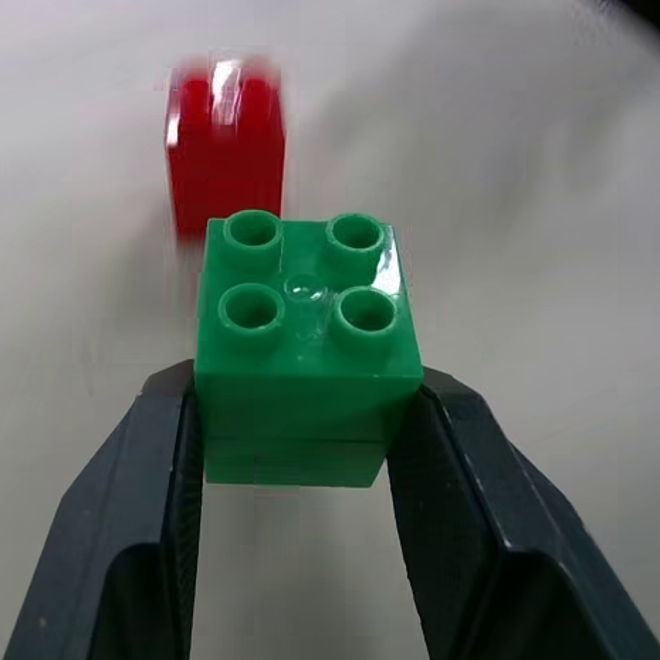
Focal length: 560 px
> Would the green cube @ (x=308, y=358) go between two walls 20 millimeters apart?
No
> Estimate the camera's range to the red cube @ (x=223, y=114). Use mm. Roughly is fine.
154 millimeters
> What distance separates the green cube @ (x=308, y=358) from the camera? Use mm. Roughly is fine.
81 millimeters
